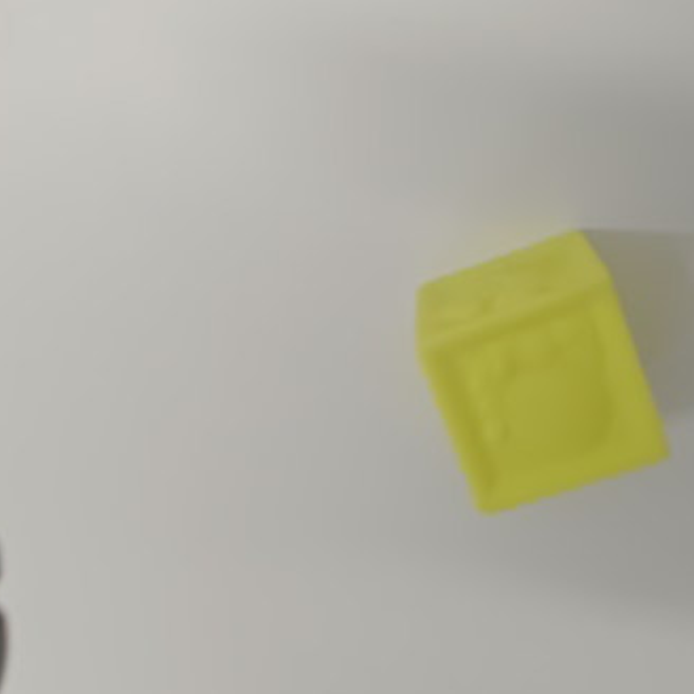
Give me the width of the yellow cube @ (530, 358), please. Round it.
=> That'd be about 5 centimeters.
